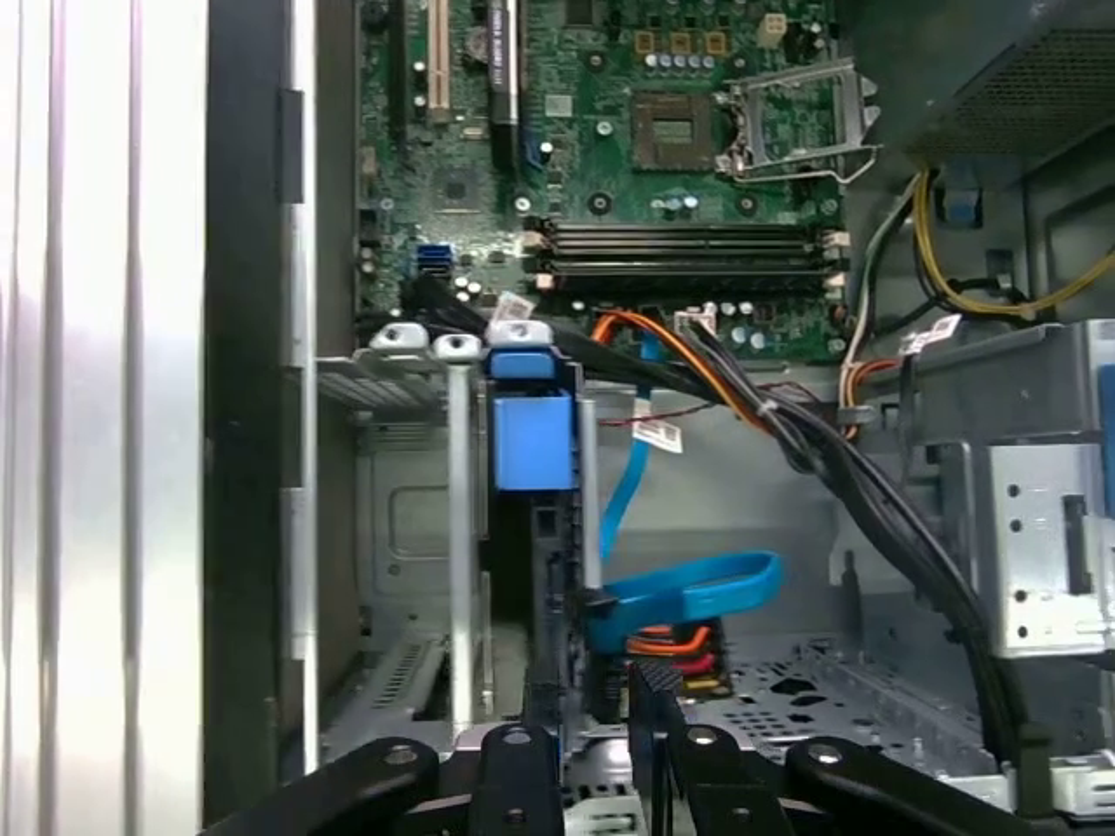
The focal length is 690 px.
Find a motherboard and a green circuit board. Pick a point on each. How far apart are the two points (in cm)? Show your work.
Motherboard: pixel (575, 157), depth ≈ 34.7 cm
Green circuit board: pixel (617, 82), depth ≈ 35.1 cm
Difference across the image ≈ 4.6 cm
Depth difference = 35.1 − 34.7 = 0.4 cm
Total distance = √(difference across the image² + depth difference²) = √(4.6² + 0.4²) = 4.6 cm
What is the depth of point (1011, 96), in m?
0.276
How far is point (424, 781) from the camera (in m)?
0.105
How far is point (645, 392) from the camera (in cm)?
29.9
